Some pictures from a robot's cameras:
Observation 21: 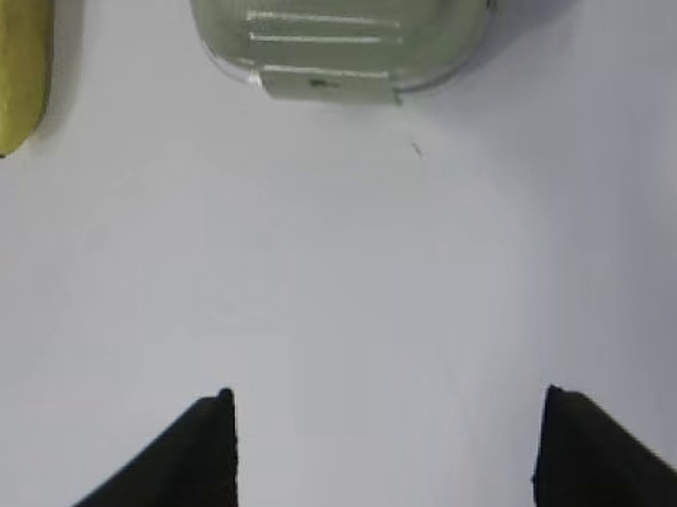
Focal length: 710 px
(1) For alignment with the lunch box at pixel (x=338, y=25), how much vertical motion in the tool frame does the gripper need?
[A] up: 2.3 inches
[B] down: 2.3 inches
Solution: A
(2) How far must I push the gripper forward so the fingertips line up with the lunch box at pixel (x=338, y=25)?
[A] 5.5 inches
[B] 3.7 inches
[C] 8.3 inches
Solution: A
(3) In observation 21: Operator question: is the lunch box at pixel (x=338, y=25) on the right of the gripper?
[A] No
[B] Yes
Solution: A
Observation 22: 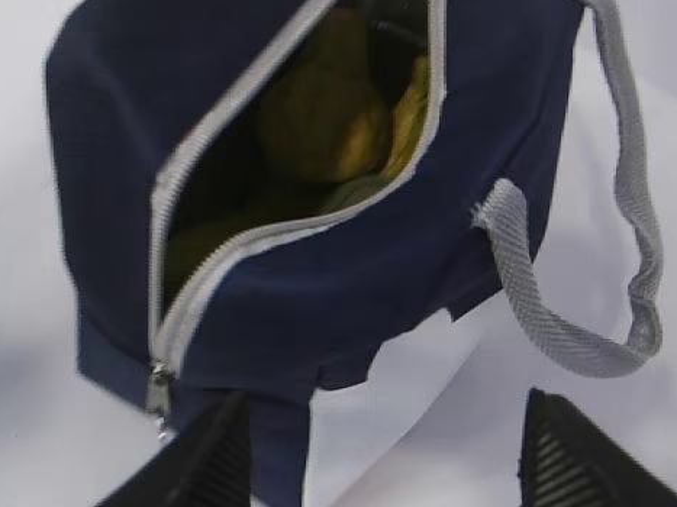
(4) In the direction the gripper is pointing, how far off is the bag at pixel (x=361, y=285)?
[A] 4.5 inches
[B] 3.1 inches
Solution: B
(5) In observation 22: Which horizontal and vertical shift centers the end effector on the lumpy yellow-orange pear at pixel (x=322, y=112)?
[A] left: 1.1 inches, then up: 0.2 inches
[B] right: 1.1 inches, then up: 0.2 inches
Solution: A
